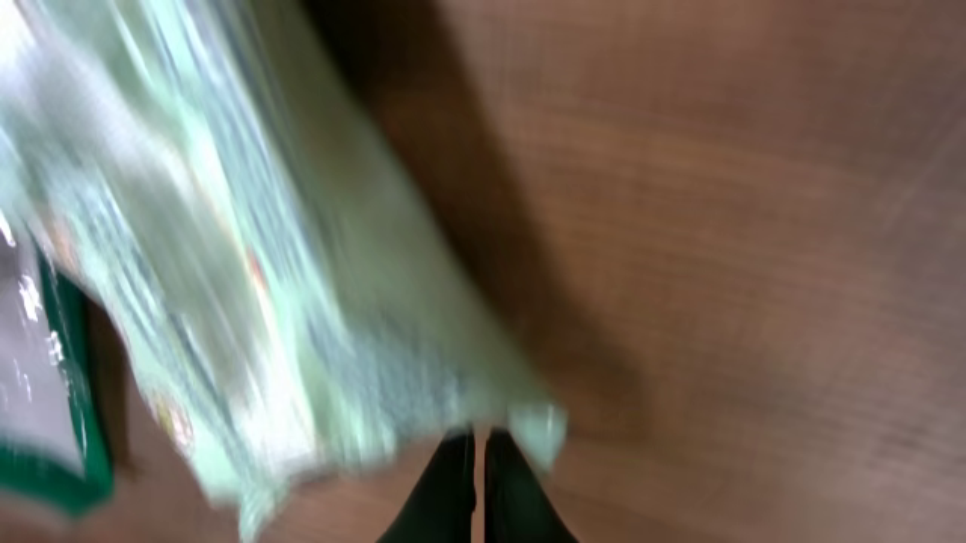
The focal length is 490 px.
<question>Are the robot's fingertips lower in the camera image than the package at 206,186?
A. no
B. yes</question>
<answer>B. yes</answer>
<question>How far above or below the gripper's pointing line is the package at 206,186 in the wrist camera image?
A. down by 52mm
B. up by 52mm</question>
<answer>B. up by 52mm</answer>
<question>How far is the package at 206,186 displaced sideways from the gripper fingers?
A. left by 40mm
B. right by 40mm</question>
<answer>A. left by 40mm</answer>
